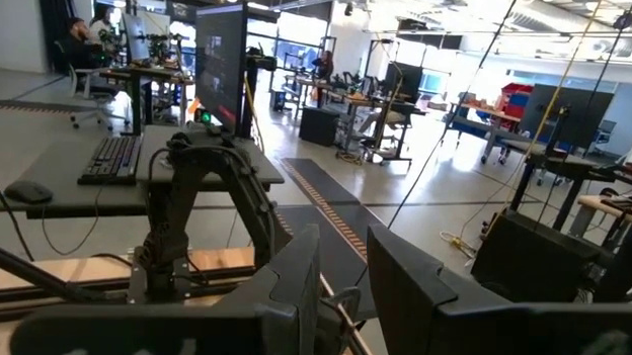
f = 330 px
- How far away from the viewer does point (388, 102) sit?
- 5.03 meters.
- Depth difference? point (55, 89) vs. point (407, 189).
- 1.05 meters.
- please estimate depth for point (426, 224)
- 3.39 meters.
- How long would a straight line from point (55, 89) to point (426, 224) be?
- 6.00 meters.
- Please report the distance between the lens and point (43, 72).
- 5.67 meters.
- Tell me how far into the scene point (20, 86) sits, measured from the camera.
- 5.09 meters.
